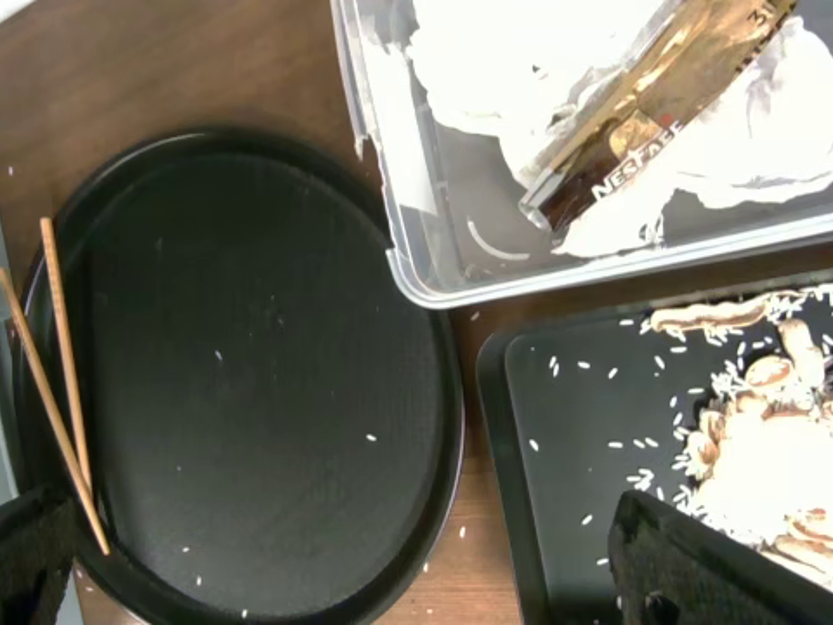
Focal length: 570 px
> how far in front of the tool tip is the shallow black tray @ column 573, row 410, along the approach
approx. 18.5 cm
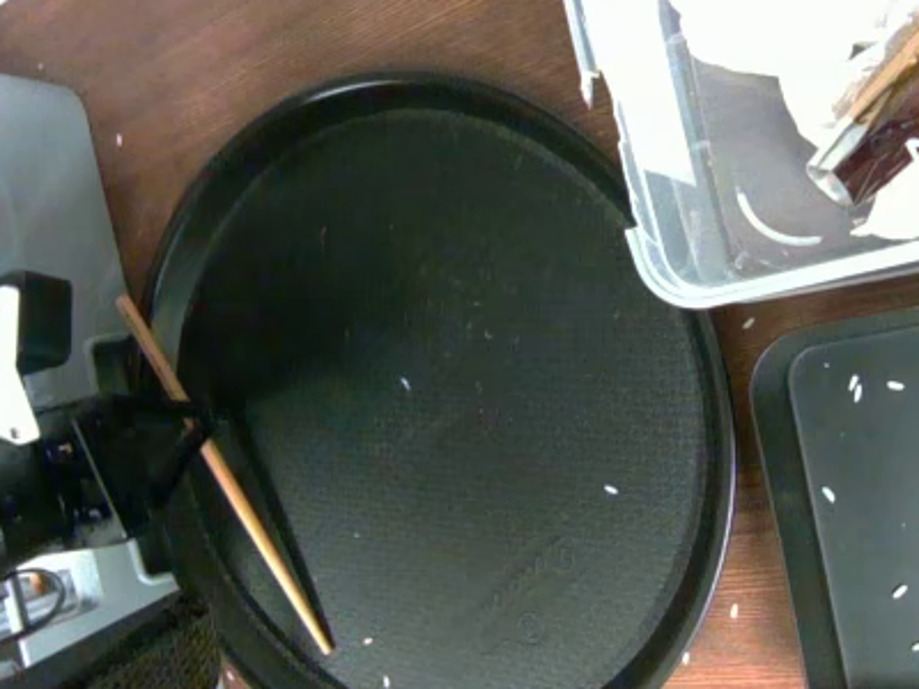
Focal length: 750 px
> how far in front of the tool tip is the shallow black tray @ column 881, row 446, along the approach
approx. 18.9 cm
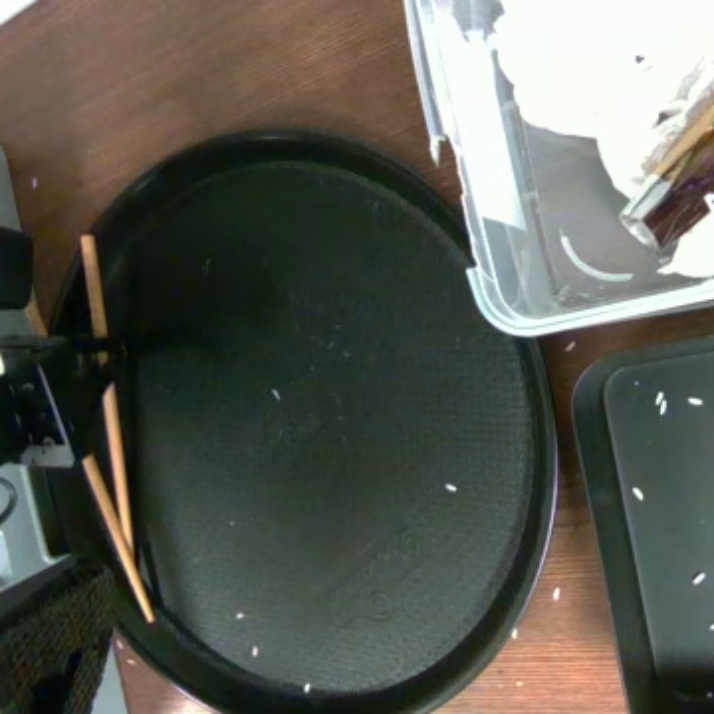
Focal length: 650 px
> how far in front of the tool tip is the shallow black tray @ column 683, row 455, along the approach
approx. 18.7 cm
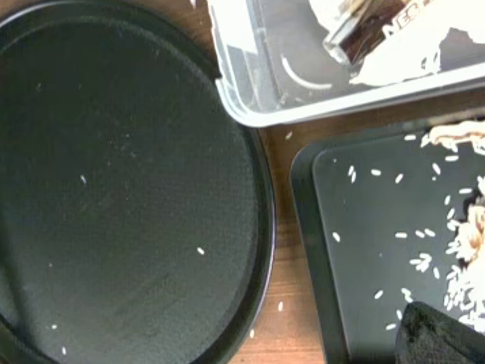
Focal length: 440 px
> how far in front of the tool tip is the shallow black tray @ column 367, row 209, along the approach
approx. 19.0 cm
